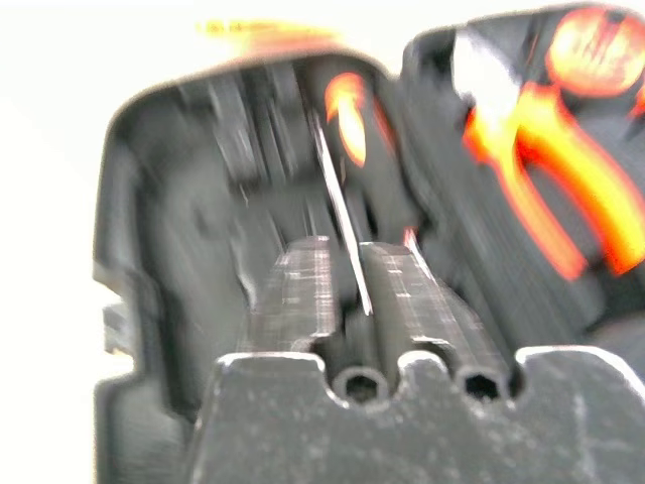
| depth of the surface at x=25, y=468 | 15 cm |
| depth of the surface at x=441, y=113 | 18 cm |
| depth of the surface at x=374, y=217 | 17 cm |
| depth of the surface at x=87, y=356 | 16 cm |
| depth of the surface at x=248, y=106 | 20 cm |
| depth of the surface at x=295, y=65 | 21 cm |
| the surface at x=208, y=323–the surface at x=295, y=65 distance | 14 cm |
